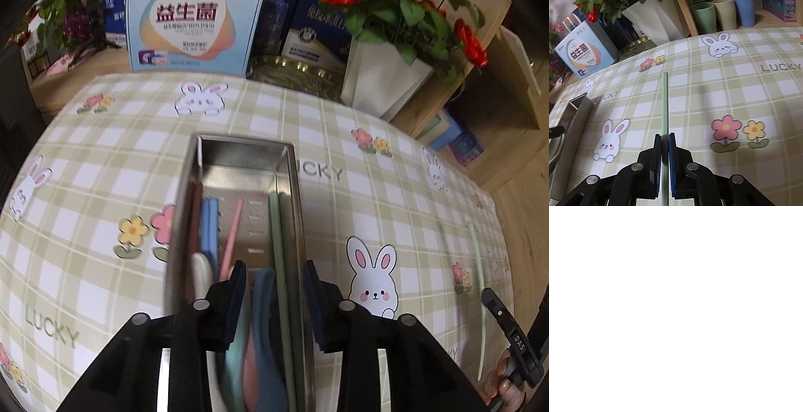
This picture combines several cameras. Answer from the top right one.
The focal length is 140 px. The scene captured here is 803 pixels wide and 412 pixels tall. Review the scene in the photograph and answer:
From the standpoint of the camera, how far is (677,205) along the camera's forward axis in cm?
13.6

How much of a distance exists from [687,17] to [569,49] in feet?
1.797

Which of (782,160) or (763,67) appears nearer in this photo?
(782,160)

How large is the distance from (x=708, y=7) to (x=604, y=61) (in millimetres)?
469

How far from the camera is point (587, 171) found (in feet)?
0.679

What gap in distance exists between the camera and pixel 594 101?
0.358 meters

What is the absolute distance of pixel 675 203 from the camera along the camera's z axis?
0.456 feet

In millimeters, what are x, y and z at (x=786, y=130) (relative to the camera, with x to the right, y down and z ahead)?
(145, 35, 144)

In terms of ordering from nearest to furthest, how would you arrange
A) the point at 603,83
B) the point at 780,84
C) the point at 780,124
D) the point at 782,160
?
the point at 782,160, the point at 780,124, the point at 780,84, the point at 603,83

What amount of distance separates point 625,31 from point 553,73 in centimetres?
69.5

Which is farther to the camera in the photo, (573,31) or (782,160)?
(573,31)

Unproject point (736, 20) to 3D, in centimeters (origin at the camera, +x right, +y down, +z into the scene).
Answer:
(19.7, -26.1, 37.2)

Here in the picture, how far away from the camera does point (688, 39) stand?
355 millimetres

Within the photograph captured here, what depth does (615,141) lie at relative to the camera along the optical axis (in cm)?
23.4

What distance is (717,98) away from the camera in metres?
0.221

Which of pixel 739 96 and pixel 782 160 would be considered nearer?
pixel 782 160

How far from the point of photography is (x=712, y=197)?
52 mm

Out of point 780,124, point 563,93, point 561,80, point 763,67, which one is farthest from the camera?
point 561,80

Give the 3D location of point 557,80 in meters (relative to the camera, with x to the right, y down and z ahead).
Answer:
(-1.018, -0.200, 0.917)

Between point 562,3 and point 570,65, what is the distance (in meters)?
0.491

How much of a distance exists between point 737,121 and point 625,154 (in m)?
0.175

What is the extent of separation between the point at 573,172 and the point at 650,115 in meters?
0.210

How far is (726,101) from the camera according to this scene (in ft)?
0.690
